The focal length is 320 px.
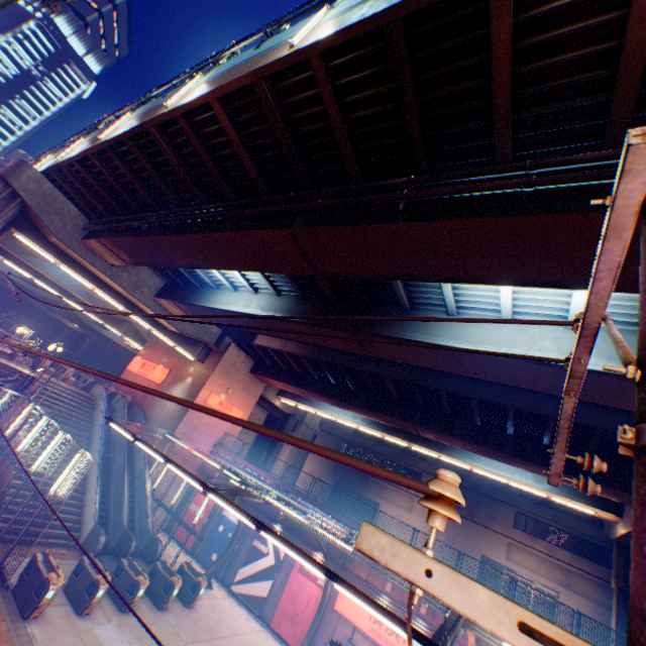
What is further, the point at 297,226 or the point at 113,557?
the point at 113,557

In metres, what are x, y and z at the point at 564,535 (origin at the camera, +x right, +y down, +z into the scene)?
(23.39, 20.56, 31.25)

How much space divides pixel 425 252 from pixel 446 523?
37.4 m

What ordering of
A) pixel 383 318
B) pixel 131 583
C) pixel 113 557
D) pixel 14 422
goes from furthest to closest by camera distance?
pixel 14 422, pixel 113 557, pixel 131 583, pixel 383 318

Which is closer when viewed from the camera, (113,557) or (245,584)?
(113,557)

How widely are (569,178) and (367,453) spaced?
4342cm

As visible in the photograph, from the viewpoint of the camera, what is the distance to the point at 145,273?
72.8ft

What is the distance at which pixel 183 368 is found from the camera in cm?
2936

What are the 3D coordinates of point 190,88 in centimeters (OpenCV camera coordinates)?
(-425, -751, 1034)

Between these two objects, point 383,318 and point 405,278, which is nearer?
point 383,318

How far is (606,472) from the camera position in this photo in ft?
52.4

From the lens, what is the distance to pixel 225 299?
18.9 meters

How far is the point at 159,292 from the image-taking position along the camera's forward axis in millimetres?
23016

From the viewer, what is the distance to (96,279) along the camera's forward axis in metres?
21.1

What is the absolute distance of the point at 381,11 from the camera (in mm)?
5730

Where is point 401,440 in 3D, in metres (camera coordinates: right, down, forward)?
(6.51, 9.78, 26.88)

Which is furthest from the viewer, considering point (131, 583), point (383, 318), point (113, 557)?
point (113, 557)

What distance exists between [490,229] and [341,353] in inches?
660

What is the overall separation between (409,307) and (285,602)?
1905 cm

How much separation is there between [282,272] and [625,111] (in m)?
9.41

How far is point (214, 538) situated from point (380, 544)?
27.7 metres

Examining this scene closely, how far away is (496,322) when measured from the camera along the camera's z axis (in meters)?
2.50

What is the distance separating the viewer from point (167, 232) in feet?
45.1
